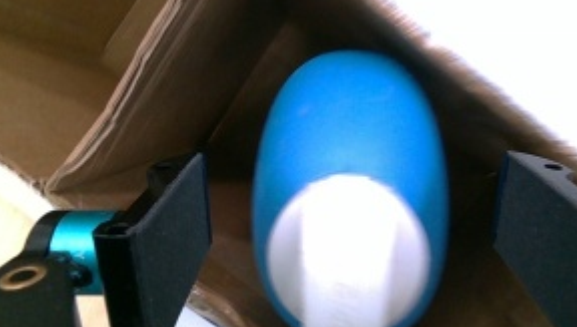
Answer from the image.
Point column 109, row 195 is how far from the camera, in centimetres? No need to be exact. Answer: It's 15 centimeters away.
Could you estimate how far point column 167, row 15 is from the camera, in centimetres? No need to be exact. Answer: 12 centimeters, roughly.
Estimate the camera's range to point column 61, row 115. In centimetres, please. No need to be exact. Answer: Depth: 18 centimeters.
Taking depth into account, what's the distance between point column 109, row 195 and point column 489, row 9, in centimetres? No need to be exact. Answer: About 24 centimeters.
